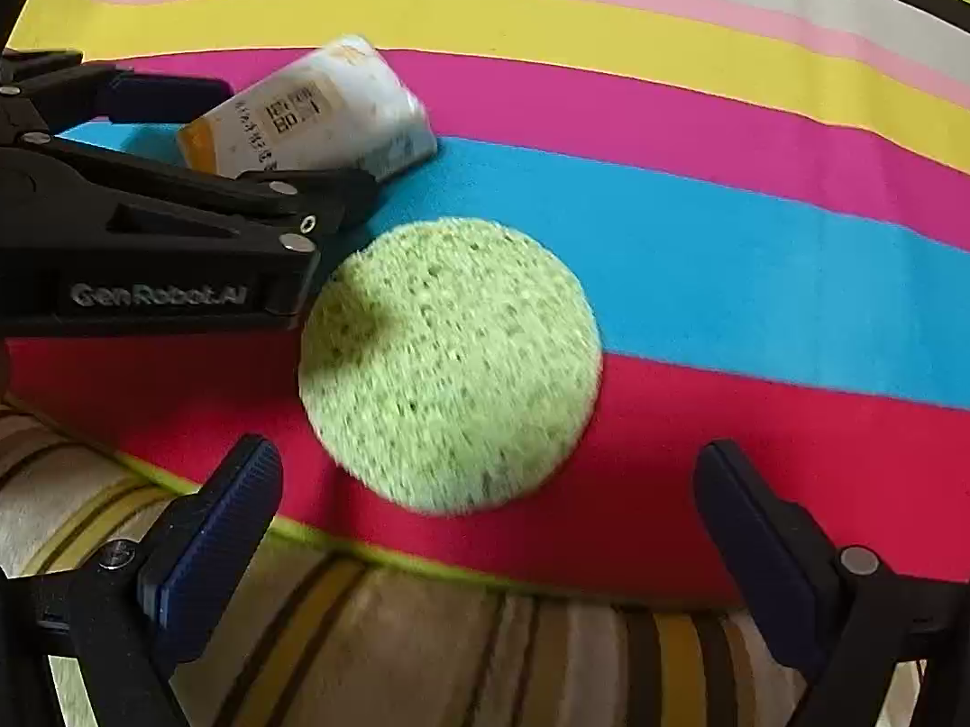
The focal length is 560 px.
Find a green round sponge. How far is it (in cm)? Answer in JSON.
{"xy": [452, 343], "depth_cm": 13.2}
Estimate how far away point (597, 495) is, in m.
0.13
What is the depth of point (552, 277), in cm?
13.8
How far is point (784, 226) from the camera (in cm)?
15.8
